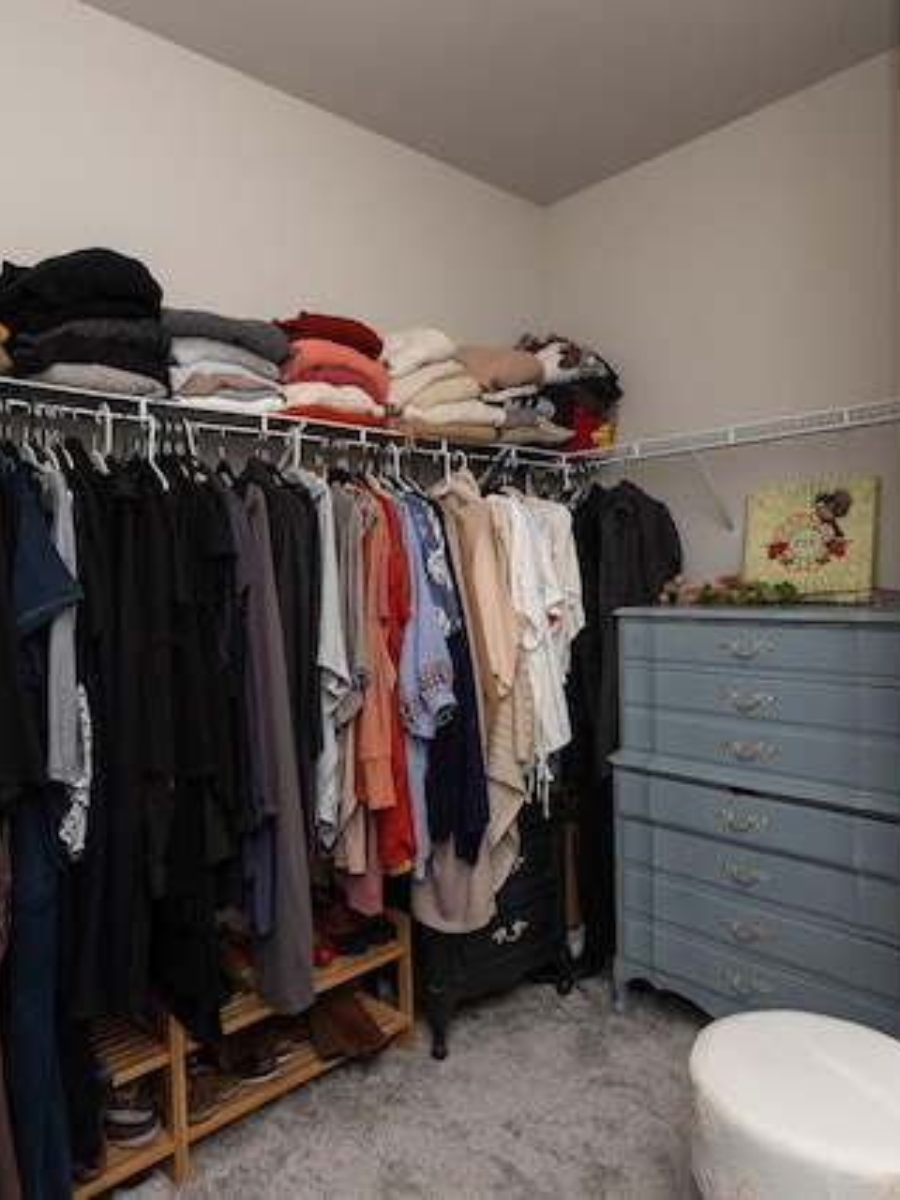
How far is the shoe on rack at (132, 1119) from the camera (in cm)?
181.2
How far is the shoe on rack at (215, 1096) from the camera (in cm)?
196.1
